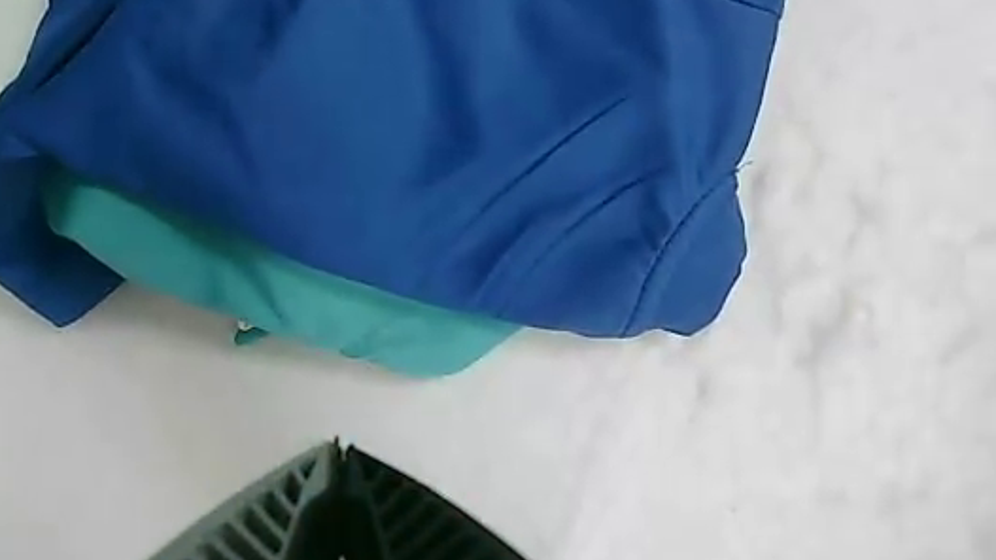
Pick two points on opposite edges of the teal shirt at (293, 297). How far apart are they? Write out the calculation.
True span ≈ 14.0 cm
Edges: (48, 215), (477, 360)
Span in the image = sqrt((477 - 48)^2 + (360 - 215)^2) = 453 px
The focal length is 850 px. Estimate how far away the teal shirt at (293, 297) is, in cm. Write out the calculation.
Depth = focal length * true span / span in the image = 850 * 14.0 / 453 = 26.3 cm
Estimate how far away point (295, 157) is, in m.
0.242
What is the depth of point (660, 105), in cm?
24.6
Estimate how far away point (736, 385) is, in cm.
26.8
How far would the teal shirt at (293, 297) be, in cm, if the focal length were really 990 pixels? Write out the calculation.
Depth = focal length * true span / span in the image = 990 * 14.0 / 453 = 30.6 cm
